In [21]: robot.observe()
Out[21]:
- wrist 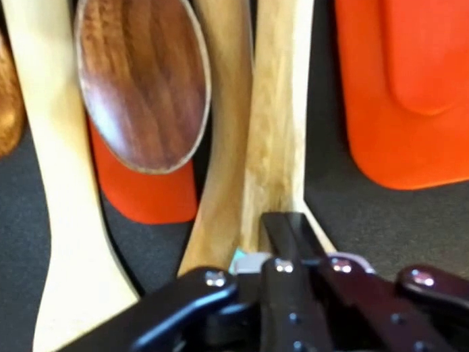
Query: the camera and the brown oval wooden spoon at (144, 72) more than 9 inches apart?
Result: no
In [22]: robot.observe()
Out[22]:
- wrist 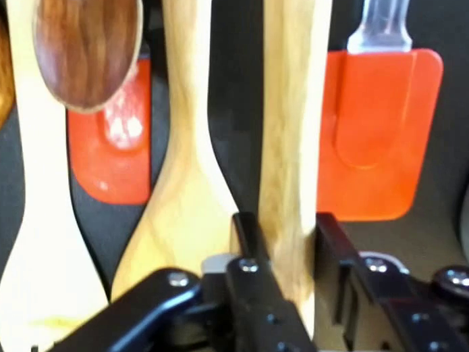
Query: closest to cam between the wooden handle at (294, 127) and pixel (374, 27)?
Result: the wooden handle at (294, 127)
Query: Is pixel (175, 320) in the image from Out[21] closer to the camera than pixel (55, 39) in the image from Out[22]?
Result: yes
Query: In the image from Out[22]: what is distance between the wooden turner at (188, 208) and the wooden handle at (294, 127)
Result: ~3.6 inches
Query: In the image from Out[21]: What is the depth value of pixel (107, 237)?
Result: ~8.0 inches
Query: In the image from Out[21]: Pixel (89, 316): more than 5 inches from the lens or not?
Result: yes
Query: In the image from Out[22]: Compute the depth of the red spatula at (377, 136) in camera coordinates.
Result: ~9.4 inches
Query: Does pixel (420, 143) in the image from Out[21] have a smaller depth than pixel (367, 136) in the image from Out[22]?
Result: yes
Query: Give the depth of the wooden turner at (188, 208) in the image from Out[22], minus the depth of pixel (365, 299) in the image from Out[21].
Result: 4.8 inches
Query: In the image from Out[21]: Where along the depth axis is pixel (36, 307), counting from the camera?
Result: ~8.4 inches
